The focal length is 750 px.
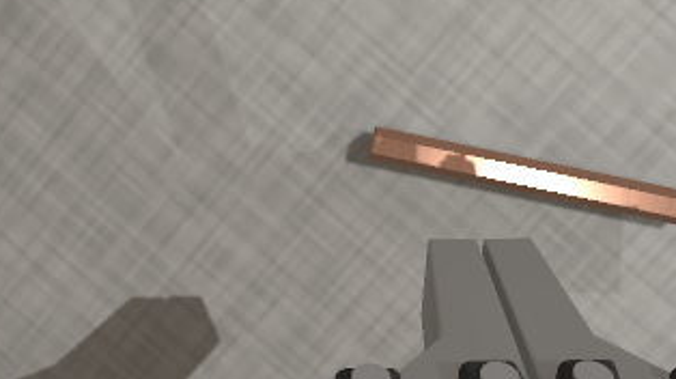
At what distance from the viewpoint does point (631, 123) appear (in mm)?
190

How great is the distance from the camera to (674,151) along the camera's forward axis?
0.625ft

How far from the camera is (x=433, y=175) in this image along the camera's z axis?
0.195 m

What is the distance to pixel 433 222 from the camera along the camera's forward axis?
0.196 m

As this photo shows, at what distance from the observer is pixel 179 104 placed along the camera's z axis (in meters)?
0.195
